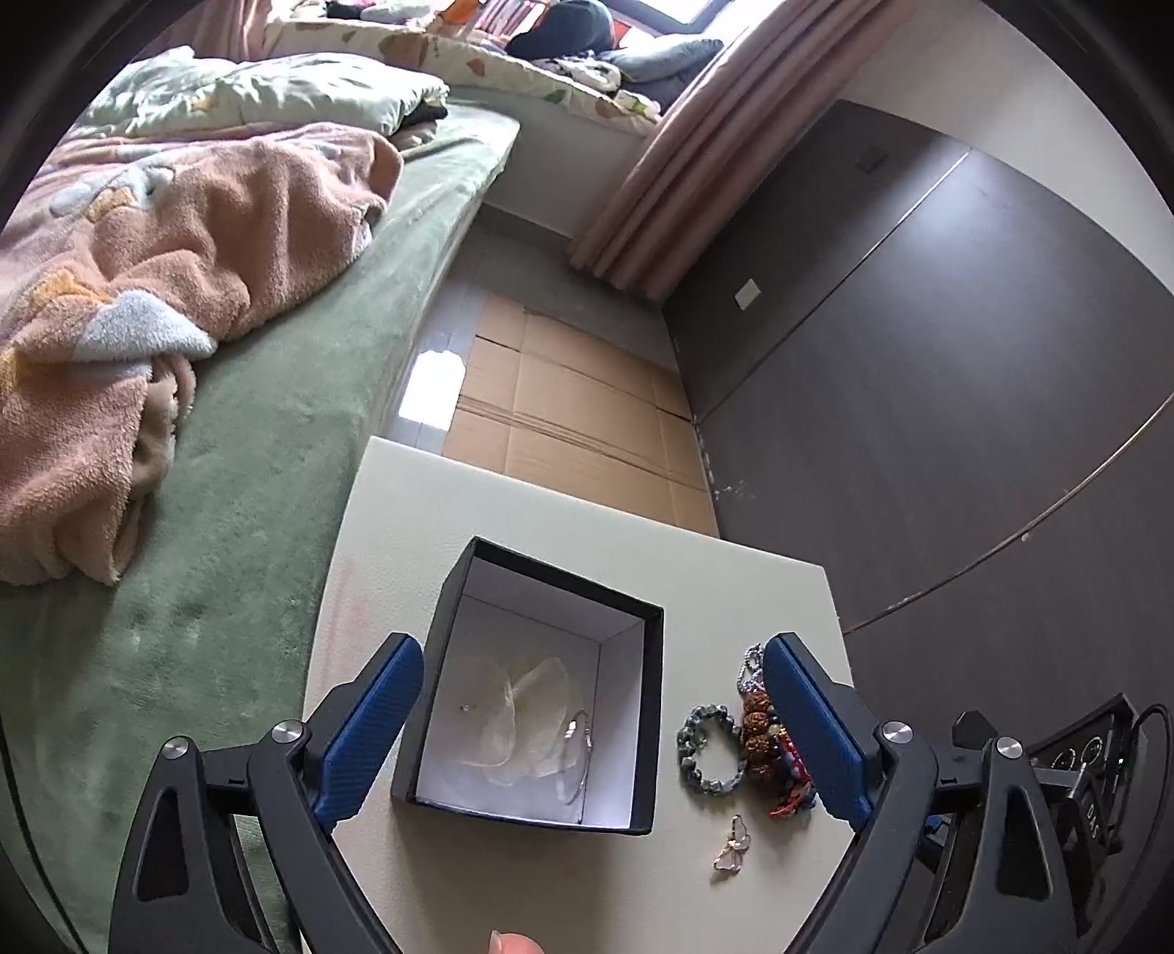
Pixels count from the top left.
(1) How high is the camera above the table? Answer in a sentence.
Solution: It's 221 millimetres up.
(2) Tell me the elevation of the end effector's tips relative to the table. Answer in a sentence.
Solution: I'd estimate 111 millimetres.
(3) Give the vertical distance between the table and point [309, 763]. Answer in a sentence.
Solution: Its height is 133 millimetres.
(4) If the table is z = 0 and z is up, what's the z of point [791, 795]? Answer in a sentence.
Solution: Its height is 20 millimetres.
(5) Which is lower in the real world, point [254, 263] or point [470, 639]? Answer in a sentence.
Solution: Point [470, 639] is lower.
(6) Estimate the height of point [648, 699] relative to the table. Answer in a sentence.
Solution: It's 48 millimetres up.
